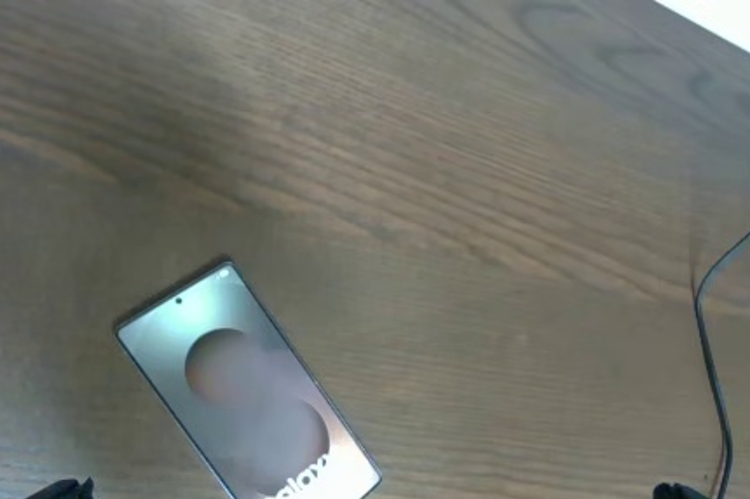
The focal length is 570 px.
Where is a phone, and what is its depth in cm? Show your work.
Location: (204, 342)
Opposite edges: (197, 449), (307, 371)
Apparent size = √((307 − 197)² + (449 − 371)²) = 135 px
Actual size ≈ 7.6 cm
Depth = focal length × actual size / apparent size = 570 × 7.6 / 135 = 32.1 cm
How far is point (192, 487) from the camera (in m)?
0.309
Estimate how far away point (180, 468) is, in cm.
30.8
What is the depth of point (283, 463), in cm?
33.3
